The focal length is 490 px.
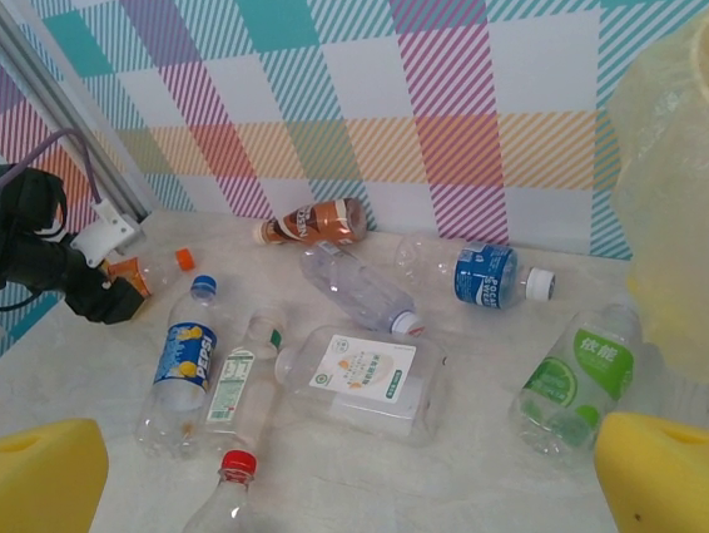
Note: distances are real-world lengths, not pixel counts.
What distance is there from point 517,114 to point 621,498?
43.9 cm

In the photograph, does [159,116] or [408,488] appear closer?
[408,488]

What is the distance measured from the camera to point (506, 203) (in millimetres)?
550

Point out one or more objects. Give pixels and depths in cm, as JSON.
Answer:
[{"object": "green bottle", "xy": [573, 381], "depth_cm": 37.9}]

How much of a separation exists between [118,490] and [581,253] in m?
0.546

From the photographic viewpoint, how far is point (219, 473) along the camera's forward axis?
1.402ft

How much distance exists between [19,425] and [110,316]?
6.54 inches

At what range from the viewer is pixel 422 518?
39.2 centimetres

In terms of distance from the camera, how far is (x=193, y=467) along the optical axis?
48.2 cm

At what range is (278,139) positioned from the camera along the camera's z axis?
0.633 m

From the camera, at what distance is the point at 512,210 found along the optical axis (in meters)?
0.553

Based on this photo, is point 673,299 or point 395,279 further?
point 395,279

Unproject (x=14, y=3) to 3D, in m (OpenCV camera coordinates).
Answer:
(-0.475, -0.368, 0.661)

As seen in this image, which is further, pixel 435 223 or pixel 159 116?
pixel 159 116

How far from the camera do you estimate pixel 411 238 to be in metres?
0.587

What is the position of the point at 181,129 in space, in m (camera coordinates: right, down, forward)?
(-0.253, -0.199, 0.704)

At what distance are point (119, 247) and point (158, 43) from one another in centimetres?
26.2

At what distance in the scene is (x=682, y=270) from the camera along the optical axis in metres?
0.199
